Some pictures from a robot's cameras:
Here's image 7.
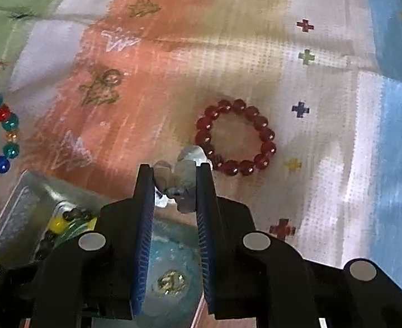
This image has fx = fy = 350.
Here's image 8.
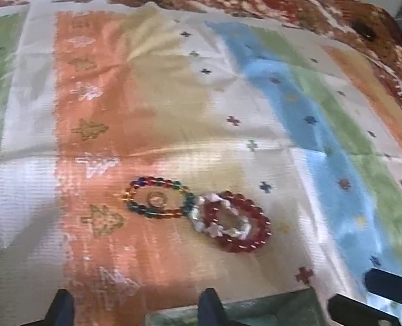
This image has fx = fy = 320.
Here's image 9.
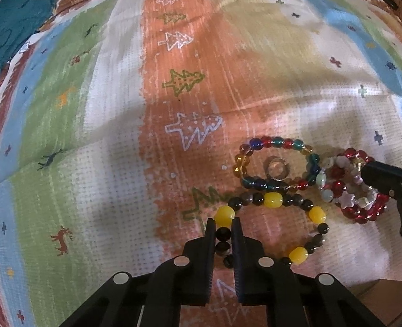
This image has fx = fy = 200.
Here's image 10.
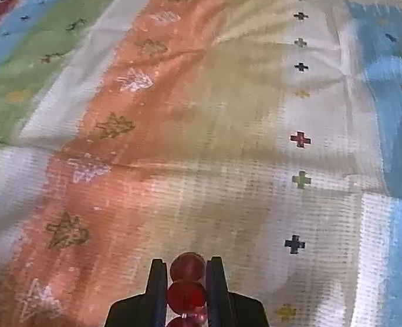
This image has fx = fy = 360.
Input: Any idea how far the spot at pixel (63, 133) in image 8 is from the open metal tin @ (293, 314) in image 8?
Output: Somewhere around 304 millimeters.
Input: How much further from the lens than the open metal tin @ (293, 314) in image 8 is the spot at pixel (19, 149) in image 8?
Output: About 61 millimeters.
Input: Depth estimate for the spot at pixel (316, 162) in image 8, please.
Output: The spot at pixel (316, 162) in image 8 sits about 437 millimeters away.
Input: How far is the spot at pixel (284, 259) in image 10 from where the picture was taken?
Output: Estimated at 270 millimeters.
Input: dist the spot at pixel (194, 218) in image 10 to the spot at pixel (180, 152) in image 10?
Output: Around 66 millimeters.
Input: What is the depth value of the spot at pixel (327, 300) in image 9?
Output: It's about 43 millimeters away.
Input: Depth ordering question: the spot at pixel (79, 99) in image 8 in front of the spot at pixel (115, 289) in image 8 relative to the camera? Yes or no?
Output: no
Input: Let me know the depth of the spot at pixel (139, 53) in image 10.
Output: Roughly 437 millimeters from the viewpoint.
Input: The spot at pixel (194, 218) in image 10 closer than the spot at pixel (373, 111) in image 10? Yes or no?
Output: yes
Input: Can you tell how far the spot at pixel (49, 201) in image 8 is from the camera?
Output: Close to 280 millimeters.
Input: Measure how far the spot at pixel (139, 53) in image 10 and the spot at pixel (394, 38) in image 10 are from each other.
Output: Around 360 millimeters, point to point.
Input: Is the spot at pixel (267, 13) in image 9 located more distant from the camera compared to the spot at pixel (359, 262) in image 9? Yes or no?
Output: yes
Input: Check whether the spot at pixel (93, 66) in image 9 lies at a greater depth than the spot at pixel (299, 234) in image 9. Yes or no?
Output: yes
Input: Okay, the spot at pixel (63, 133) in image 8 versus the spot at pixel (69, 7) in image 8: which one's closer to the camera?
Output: The nearer one is the spot at pixel (63, 133) in image 8.
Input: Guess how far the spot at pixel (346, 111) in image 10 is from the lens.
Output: The spot at pixel (346, 111) in image 10 sits about 358 millimeters away.
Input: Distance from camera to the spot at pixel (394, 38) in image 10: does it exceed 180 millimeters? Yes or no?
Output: yes
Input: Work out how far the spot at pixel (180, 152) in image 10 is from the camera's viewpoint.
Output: It's about 330 millimeters away.
